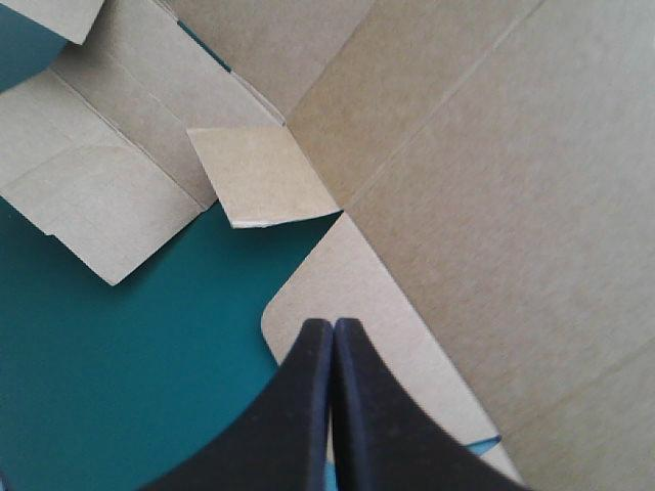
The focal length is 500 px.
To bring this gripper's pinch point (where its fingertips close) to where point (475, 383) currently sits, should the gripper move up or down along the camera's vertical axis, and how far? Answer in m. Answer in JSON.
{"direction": "down", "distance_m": 0.068}

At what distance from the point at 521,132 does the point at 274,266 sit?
20.4 centimetres

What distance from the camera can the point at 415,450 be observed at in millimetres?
69

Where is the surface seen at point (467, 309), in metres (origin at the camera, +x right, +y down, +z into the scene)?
(0.089, 0.055, 0.320)

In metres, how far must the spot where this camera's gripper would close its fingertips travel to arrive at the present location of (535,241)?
0.206

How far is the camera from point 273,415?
78 mm

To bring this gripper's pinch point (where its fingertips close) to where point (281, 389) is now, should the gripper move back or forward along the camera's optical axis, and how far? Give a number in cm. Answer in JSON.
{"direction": "back", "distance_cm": 3.6}

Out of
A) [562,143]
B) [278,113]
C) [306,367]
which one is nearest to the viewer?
[306,367]

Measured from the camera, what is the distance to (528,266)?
29.3 cm

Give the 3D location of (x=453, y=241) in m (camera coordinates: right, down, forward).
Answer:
(0.082, 0.013, 0.325)

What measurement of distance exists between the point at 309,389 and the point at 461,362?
26.0cm

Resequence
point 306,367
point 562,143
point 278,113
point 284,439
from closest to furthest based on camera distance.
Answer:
1. point 284,439
2. point 306,367
3. point 562,143
4. point 278,113

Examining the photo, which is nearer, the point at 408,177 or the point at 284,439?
the point at 284,439

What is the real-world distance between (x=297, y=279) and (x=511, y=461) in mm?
179

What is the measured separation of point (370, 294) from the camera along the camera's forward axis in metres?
0.355

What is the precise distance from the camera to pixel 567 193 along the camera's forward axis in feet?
0.910

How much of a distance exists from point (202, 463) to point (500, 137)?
0.910 ft

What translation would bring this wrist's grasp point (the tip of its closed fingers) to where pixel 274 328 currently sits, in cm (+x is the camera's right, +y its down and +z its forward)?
(-3.8, 4.4, 23.7)

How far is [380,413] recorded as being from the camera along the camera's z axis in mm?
79

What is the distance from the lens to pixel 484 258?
0.311m

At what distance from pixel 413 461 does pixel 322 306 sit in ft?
0.960

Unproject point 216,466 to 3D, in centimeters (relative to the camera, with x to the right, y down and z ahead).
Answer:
(-1.4, 3.0, 6.3)

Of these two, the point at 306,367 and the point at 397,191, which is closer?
the point at 306,367

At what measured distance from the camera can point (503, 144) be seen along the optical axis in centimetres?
30.1

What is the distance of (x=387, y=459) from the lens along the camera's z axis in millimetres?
66

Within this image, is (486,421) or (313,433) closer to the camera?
(313,433)

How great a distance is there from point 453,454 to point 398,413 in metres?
0.013
